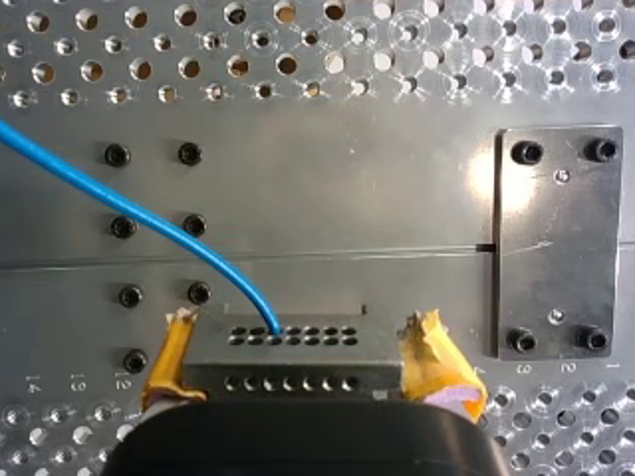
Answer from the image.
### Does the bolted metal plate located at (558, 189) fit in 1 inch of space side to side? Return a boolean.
false

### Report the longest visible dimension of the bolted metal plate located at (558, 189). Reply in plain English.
Maybe 4 inches.

